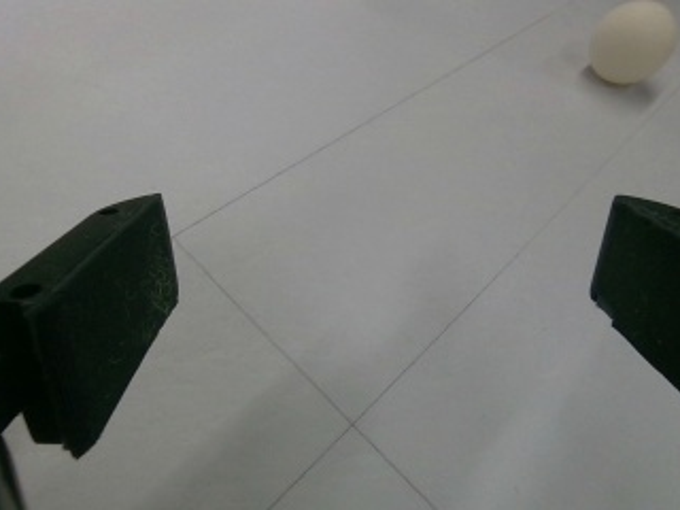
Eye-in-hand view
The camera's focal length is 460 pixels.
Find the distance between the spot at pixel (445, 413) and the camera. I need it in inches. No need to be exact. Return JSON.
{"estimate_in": 5}
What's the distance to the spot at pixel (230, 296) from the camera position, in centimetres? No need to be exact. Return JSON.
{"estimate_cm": 15}
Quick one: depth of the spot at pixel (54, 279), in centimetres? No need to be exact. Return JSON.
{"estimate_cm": 6}
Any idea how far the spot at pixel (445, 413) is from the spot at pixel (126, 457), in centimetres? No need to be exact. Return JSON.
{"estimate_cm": 9}
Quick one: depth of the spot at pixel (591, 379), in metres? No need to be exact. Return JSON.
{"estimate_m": 0.14}
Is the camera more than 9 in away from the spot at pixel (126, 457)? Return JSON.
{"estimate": false}
